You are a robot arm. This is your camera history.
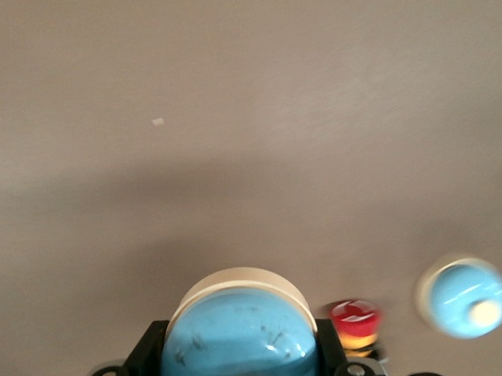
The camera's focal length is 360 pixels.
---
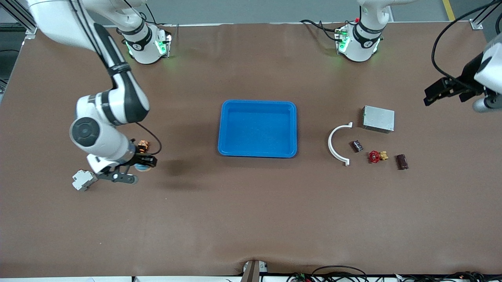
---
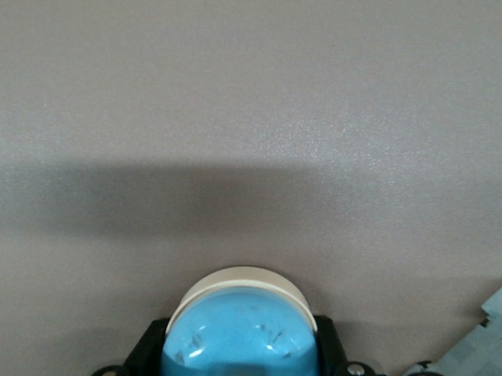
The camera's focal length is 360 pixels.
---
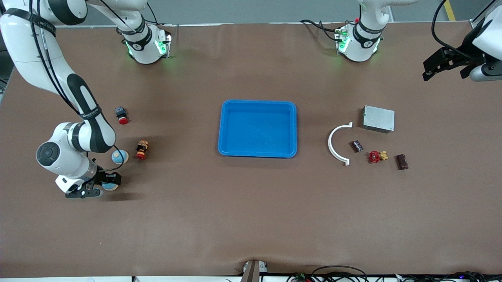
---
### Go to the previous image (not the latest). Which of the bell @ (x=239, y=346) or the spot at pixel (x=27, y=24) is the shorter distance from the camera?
the bell @ (x=239, y=346)

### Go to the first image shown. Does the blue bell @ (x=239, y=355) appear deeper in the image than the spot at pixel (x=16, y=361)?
Nope.

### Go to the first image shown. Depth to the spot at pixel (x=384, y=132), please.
Roughly 11.0 inches from the viewpoint.

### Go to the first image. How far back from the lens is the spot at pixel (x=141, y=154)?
The depth is 11.1 inches.

